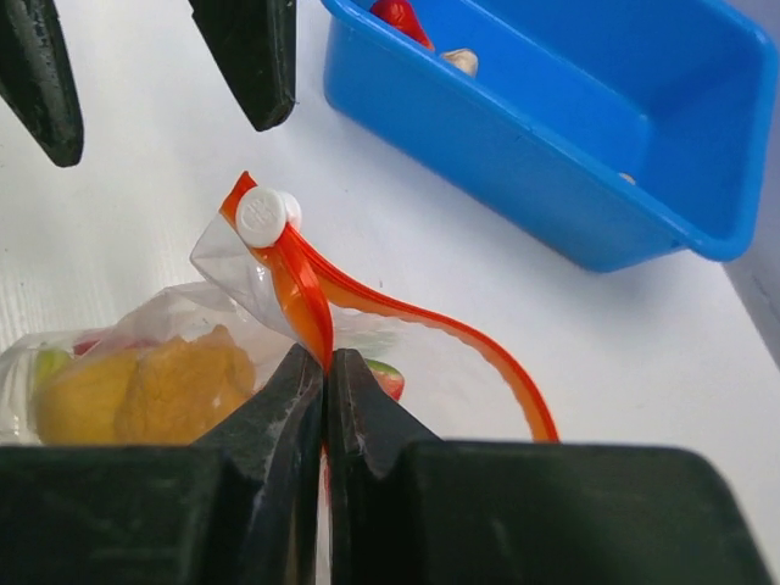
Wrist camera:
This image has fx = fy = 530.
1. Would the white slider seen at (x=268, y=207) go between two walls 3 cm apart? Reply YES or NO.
YES
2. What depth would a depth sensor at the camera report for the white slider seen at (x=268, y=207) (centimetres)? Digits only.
13.2
